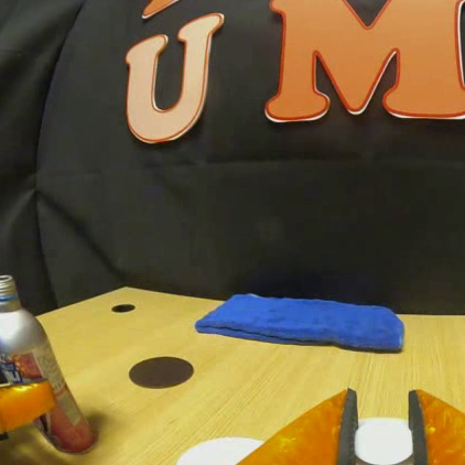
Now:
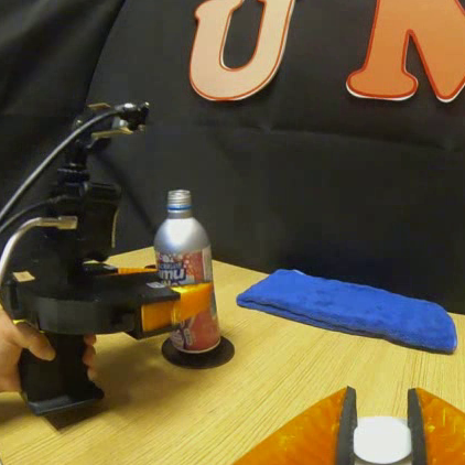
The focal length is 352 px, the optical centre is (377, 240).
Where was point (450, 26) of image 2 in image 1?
[351, 41]
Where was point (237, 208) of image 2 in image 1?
[189, 243]
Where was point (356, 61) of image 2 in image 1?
[271, 87]
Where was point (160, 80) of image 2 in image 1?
[102, 128]
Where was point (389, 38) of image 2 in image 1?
[298, 60]
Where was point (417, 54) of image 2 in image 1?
[325, 72]
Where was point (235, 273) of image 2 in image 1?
[194, 304]
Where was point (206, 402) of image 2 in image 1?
[168, 416]
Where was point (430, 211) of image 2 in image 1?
[360, 219]
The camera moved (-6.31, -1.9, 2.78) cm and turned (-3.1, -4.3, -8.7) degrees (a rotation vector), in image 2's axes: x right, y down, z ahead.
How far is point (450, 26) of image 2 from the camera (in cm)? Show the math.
In image 1: (351, 41)
Lens distortion: too large to triangulate
Depth ≈ 46.8 cm
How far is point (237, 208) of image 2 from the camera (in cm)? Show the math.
In image 1: (189, 243)
Lens distortion: too large to triangulate
Depth ≈ 68.7 cm
